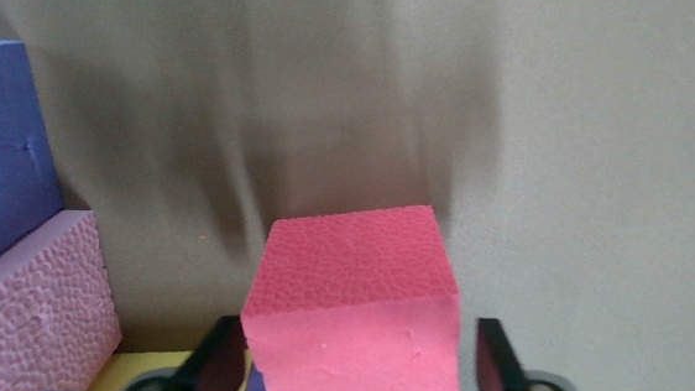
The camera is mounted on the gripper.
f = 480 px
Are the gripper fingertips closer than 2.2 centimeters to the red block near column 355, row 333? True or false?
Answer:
False.
